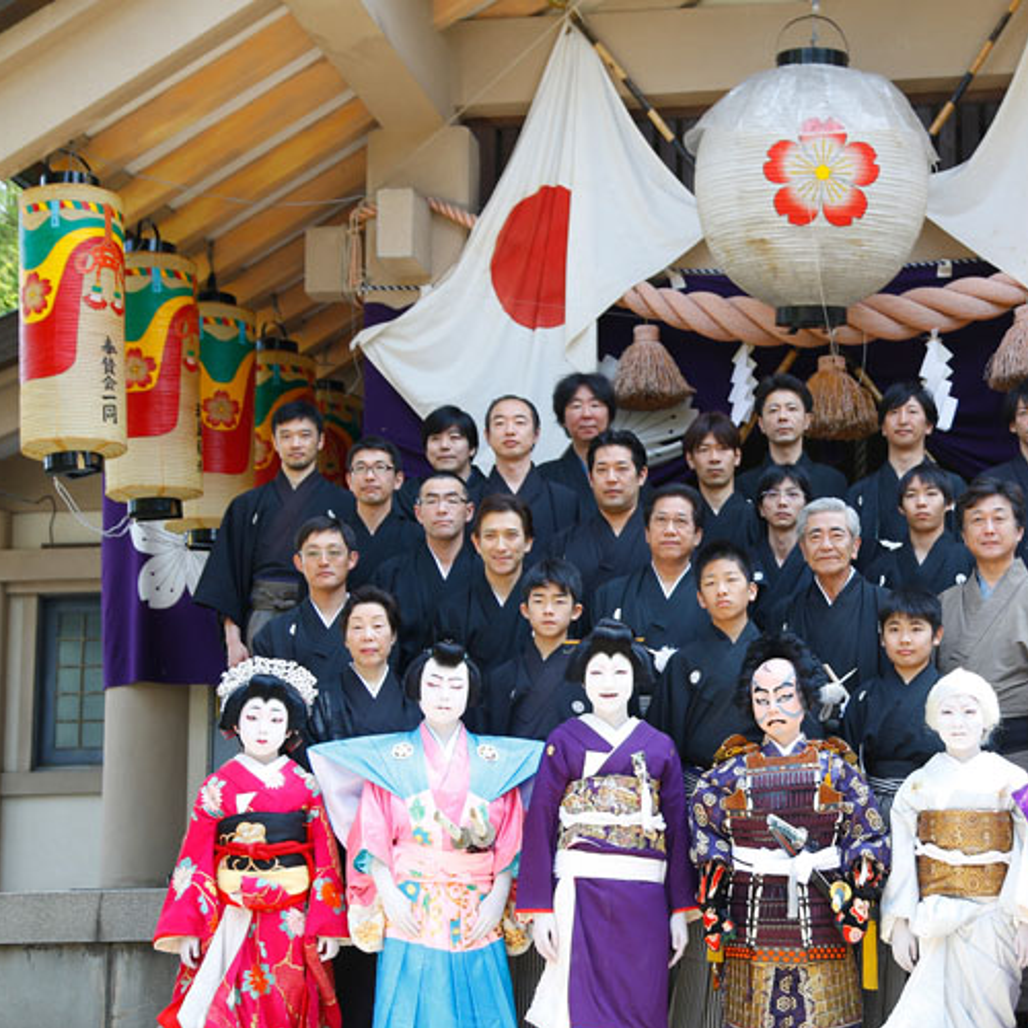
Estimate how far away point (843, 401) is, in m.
7.250
